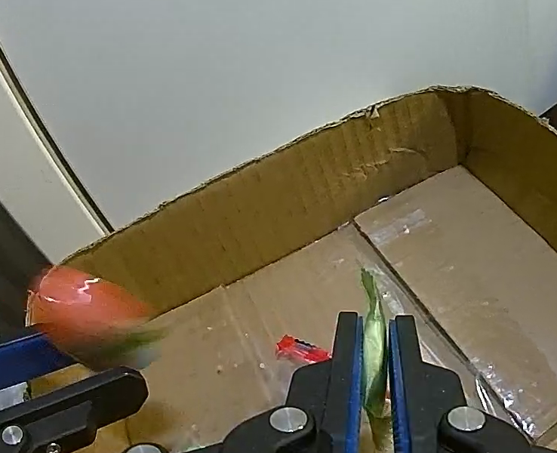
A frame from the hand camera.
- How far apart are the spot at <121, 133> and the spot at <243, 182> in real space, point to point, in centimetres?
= 8.1
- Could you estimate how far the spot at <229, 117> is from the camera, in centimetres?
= 27.8
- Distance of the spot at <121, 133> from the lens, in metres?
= 0.248
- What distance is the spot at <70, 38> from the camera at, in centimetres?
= 20.1
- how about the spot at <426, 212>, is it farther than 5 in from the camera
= yes
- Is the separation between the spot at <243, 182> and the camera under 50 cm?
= yes
